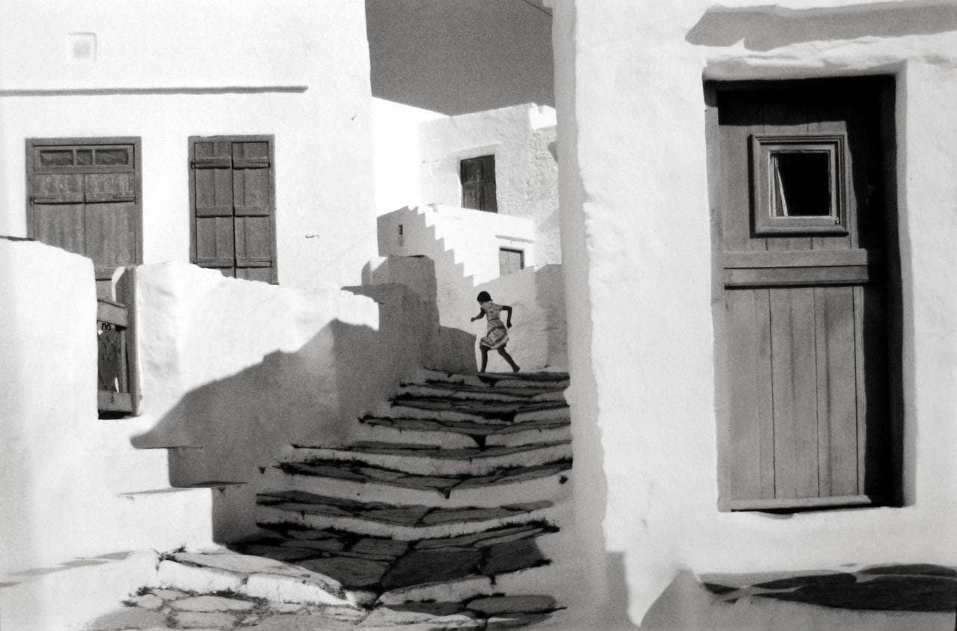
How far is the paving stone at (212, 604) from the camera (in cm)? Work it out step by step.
Endpoints: (170, 604), (255, 604)
True size ≈ 39.3 cm
Size in the image = 255 − 170 = 85 px
Focal length ≈ 1220 px
Depth = focal length × true size ÷ size in the image = 1220 × 39.3 ÷ 85 = 564.1 cm
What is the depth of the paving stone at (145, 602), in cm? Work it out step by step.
Endpoints: (130, 601), (163, 601)
True size ≈ 14.9 cm
Size in the image = 163 − 130 = 33 px
Depth = focal length × true size ÷ size in the image = 1220 × 14.9 ÷ 33 = 550.8 cm
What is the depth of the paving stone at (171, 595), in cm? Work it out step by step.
Endpoints: (151, 592), (185, 593)
True size ≈ 15.8 cm
Size in the image = √((185 − 151)² + (593 − 592)²) = 34 px
Depth = focal length × true size ÷ size in the image = 1220 × 15.8 ÷ 34 = 566.9 cm
